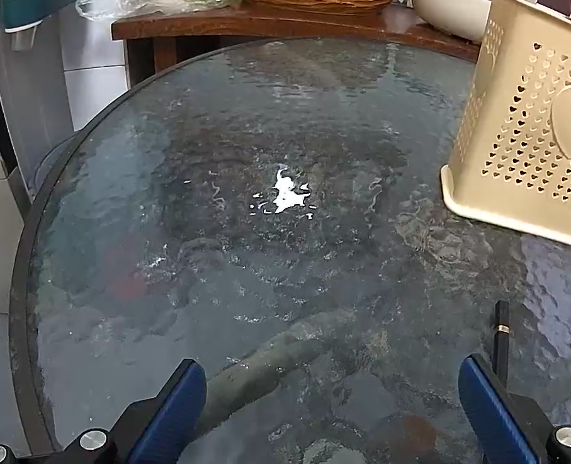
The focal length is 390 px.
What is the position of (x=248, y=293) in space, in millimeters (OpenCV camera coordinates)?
(-20, 32, 201)

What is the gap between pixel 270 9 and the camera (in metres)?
0.682

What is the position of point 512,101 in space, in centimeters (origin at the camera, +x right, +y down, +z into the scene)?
(13.0, -8.0, 18.9)

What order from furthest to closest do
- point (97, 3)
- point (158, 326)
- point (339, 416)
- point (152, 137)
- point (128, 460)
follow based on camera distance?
point (97, 3) → point (152, 137) → point (158, 326) → point (339, 416) → point (128, 460)

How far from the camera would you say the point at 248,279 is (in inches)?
8.19

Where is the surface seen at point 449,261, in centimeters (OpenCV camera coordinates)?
(10.2, 1.8, 22.5)

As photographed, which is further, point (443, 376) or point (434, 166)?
point (434, 166)

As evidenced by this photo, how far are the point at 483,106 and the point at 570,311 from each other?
14.5cm

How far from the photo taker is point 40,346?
168 mm

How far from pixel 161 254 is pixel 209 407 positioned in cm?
9.7

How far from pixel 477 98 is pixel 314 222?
0.450 feet

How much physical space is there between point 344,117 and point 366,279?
0.198 metres

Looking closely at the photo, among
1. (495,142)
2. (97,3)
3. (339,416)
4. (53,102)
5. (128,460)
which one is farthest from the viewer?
(53,102)

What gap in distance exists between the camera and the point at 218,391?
161mm

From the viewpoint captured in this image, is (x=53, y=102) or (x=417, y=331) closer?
(x=417, y=331)

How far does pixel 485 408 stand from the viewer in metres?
0.089

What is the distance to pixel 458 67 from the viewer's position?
0.542 m

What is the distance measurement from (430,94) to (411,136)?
0.433ft

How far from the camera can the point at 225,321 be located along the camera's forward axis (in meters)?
0.189

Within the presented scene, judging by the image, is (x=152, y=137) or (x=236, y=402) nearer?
(x=236, y=402)

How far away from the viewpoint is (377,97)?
0.401 metres

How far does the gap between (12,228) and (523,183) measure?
89.1 cm

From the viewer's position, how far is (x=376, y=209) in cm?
25.7
